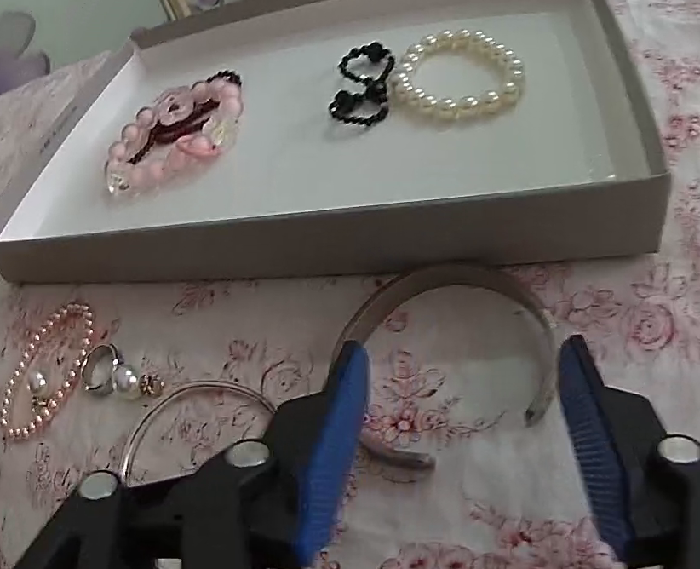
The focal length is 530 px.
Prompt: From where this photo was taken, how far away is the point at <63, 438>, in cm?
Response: roughly 18.6 centimetres

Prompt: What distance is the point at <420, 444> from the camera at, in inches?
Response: roughly 5.6 inches

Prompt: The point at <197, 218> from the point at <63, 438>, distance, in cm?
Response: roughly 11.6 centimetres

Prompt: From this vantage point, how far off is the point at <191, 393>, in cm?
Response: roughly 17.9 centimetres

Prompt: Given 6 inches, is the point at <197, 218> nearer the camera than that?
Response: no

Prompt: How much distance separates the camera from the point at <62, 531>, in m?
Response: roughly 0.066 metres

